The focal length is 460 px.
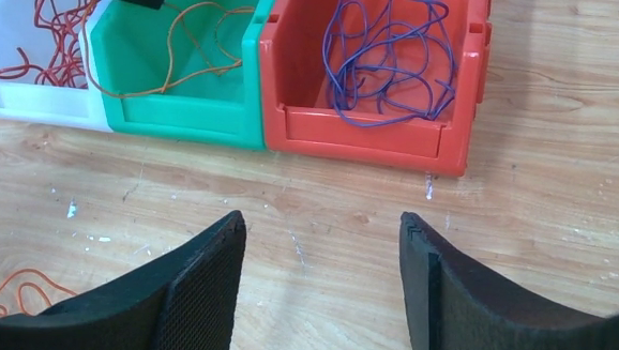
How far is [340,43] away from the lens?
1.127 feet

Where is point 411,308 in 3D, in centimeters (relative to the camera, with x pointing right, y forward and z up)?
(2.8, 12.2, -3.6)

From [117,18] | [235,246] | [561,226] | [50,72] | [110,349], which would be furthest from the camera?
[50,72]

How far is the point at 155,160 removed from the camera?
1.131 feet

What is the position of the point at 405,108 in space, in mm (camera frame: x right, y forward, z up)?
(64, 303, 44)

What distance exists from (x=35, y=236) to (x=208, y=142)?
14.8 centimetres

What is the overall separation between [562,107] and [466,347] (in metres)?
0.255

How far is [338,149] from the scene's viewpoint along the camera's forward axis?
0.267 metres

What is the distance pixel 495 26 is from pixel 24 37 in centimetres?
36.4

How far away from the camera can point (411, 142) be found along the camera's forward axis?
0.249m

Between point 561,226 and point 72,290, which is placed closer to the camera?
point 561,226

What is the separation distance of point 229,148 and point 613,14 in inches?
11.05

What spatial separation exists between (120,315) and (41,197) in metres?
0.335

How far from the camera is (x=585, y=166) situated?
0.255m

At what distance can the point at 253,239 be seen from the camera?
11.51 inches

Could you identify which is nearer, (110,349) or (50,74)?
(110,349)

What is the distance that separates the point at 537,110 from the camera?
0.279m

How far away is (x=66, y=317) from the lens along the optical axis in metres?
0.069

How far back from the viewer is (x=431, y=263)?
98mm

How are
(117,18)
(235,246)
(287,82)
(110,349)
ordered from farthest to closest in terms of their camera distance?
(117,18)
(287,82)
(235,246)
(110,349)

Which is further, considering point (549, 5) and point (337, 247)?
point (549, 5)

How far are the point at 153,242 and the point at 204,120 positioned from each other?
8.8 cm

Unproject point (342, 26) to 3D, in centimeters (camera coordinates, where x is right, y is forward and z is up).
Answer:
(2.5, 34.4, 11.2)
